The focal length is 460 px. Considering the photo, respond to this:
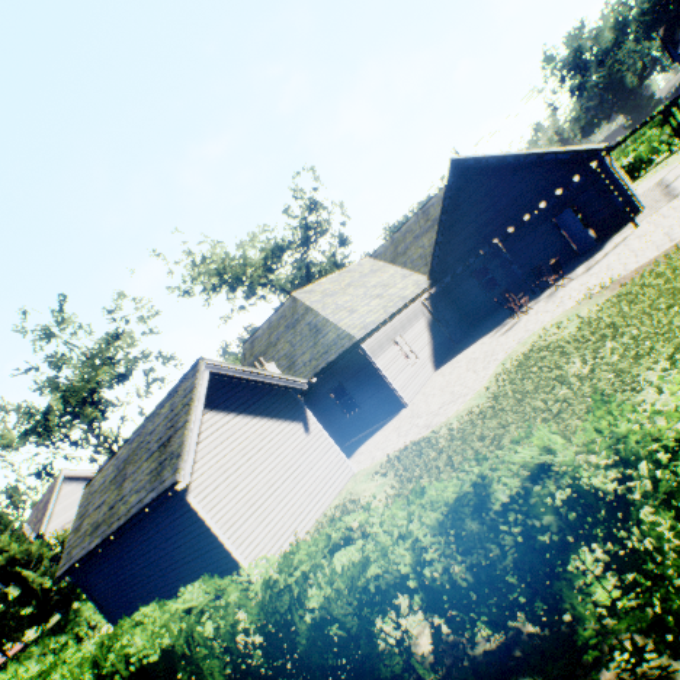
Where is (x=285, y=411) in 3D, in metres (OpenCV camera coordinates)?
(-1.73, 2.35, 14.87)

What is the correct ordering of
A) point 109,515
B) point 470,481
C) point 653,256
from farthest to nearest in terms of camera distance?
point 109,515 → point 653,256 → point 470,481

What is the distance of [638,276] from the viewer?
12.6 m

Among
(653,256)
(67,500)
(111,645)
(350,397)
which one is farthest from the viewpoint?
(67,500)

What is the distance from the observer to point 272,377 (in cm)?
1459

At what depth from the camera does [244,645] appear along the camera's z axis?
18.5 ft

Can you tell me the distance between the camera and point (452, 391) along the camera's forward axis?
52.5 ft

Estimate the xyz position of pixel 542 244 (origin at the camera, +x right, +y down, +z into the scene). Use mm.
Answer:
(10440, -4806, 23957)

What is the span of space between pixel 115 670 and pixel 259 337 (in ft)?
67.7

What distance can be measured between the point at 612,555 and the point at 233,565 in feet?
35.0

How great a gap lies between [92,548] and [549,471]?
15.8 meters

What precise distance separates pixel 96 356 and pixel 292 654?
2419cm

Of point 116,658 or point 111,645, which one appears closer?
point 116,658

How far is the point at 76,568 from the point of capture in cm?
1565

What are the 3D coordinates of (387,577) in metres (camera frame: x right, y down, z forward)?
(0.42, 2.12, 3.98)

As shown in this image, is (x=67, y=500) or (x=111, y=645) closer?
(x=111, y=645)

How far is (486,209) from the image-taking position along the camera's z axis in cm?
2476

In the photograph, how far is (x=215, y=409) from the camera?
13.3 m

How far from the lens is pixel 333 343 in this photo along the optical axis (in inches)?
812

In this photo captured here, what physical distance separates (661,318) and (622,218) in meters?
15.6

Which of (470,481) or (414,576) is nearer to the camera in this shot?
(414,576)

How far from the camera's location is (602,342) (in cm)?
1013

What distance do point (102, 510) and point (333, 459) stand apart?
319 inches
